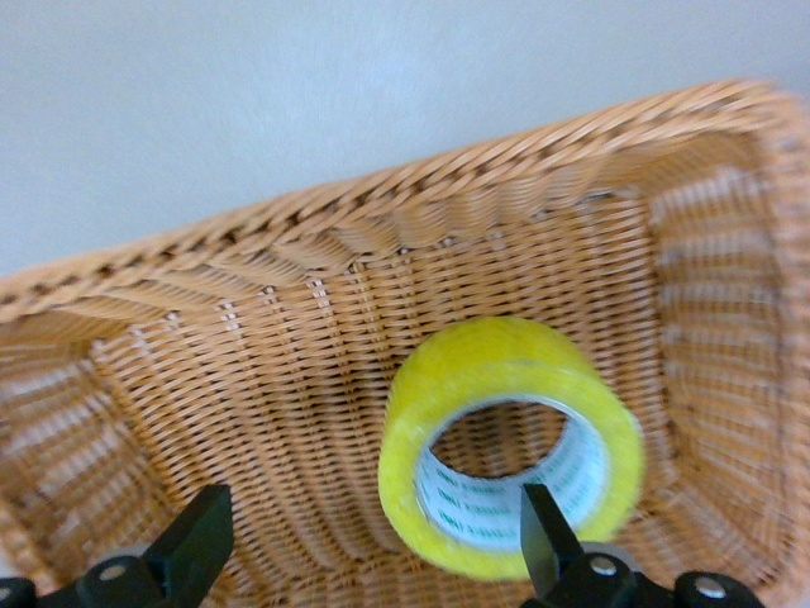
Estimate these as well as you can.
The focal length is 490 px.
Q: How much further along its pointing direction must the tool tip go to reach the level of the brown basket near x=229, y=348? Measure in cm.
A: Approximately 8 cm
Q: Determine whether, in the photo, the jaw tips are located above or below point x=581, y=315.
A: Below
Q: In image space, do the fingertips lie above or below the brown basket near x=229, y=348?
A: Below
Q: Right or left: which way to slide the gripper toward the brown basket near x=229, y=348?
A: Left
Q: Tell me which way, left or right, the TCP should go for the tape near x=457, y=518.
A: Right
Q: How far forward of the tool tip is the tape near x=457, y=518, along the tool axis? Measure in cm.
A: Approximately 6 cm
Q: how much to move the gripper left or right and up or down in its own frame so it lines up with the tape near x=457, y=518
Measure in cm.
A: Right by 3 cm; down by 4 cm
